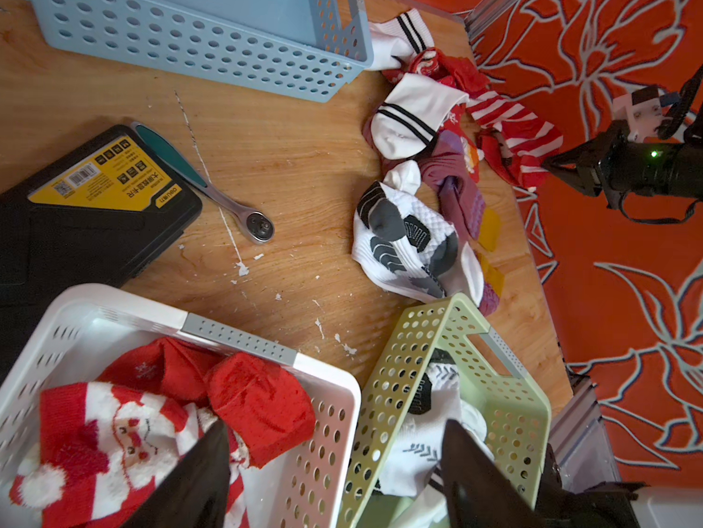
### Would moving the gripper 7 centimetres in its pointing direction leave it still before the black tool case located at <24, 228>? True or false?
true

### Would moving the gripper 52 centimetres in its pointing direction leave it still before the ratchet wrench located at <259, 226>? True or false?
false

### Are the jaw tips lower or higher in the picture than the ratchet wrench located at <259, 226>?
The jaw tips are lower in the picture.

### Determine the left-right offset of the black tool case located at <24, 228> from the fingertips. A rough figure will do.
Maybe 21 centimetres to the left.

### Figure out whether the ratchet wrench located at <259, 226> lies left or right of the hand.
Left, that's it.

